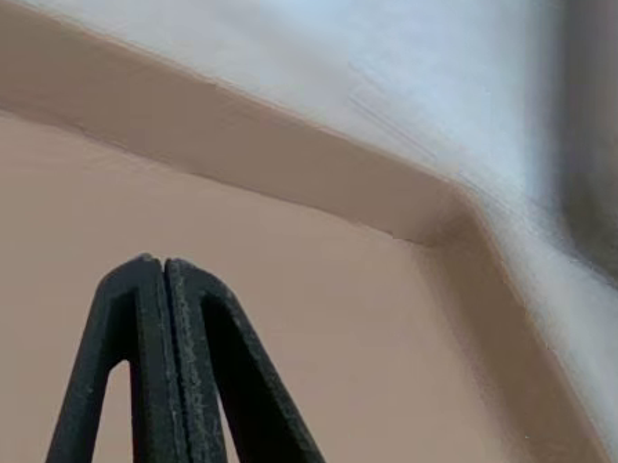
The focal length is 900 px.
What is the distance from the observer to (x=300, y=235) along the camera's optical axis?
0.37m

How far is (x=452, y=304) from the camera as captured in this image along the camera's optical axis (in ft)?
1.41

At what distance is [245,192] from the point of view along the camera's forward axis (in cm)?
36.1

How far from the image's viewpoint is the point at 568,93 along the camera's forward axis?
0.60 m

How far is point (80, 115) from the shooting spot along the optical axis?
0.30m

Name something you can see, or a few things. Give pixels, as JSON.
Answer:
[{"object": "lid", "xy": [373, 412]}]

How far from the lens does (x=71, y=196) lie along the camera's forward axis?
11.32 inches

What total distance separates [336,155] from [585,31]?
30.3 cm

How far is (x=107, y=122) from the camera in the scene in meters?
0.31

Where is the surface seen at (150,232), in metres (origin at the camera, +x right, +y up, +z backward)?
(-0.054, 0.000, -0.304)

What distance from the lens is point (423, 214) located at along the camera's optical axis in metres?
0.43

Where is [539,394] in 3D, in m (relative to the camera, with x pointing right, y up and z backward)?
(0.093, -0.069, -0.402)
